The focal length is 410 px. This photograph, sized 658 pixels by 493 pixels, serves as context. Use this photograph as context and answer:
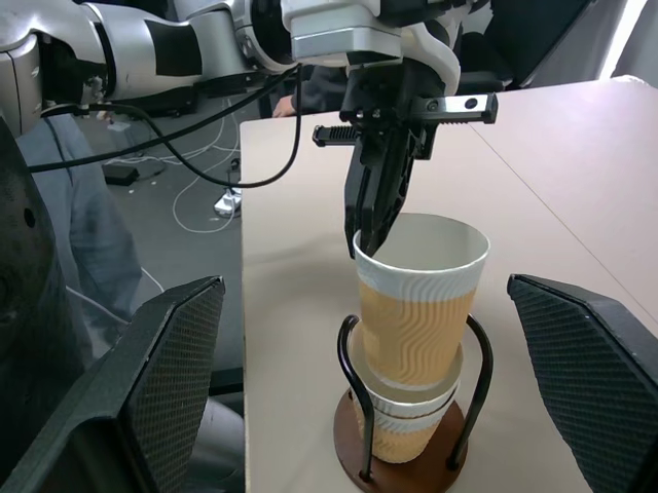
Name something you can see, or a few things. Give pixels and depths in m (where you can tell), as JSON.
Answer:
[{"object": "wire cup holder", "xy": [419, 477]}, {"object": "top paper cup", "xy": [418, 299], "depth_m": 0.186}]

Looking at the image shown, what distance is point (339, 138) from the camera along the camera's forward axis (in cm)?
28.8

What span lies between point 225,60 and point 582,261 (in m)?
0.413

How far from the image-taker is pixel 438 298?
18.5 cm

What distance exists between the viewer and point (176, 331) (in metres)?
0.073

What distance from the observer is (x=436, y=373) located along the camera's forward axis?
22.0 cm

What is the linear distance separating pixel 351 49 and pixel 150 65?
0.607 ft

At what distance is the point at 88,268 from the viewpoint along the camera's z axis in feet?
2.722

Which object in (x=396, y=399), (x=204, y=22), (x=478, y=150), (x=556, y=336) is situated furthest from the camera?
(x=478, y=150)

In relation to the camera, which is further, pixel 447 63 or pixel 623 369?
pixel 447 63

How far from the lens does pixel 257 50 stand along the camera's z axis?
0.996ft

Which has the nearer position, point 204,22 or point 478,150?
point 204,22

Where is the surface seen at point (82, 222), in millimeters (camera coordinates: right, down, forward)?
(-469, -47, 785)

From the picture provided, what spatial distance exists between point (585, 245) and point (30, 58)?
1.749ft

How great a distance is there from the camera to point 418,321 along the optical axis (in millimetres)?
194

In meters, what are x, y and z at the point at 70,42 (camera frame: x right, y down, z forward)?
(-0.162, -0.130, 0.256)

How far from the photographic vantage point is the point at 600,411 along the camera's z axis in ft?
0.227
